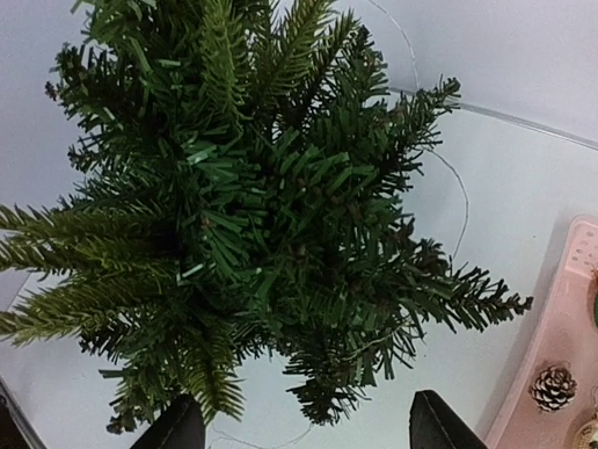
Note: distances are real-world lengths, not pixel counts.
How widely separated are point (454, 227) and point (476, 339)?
13.1cm

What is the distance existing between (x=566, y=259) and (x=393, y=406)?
0.22 meters

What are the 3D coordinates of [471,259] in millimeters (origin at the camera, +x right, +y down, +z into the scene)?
(187, 39, 405)

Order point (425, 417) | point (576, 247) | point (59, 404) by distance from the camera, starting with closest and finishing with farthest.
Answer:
1. point (425, 417)
2. point (576, 247)
3. point (59, 404)

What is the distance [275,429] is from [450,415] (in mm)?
341

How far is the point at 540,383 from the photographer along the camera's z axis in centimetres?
29.5

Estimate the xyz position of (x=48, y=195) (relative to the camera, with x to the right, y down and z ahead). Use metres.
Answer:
(-0.424, -0.046, 0.583)

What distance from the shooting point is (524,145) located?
45.5 centimetres

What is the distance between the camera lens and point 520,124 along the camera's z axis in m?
0.47

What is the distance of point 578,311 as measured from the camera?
33.6 centimetres

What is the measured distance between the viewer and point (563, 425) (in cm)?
28.6

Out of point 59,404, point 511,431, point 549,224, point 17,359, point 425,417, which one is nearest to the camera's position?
point 425,417

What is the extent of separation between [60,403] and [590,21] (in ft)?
2.67

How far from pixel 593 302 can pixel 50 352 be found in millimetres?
692

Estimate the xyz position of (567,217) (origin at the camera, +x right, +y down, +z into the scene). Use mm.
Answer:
(311, -6, 392)

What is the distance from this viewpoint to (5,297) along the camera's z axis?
0.56 meters

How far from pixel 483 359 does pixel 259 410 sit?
23.4cm

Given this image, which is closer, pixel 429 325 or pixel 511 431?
pixel 511 431

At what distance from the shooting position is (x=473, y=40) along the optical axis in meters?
0.44

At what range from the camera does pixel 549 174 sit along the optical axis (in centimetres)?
42.5

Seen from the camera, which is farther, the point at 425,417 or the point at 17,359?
the point at 17,359

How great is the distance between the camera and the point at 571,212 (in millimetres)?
392

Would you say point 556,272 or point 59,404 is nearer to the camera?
point 556,272
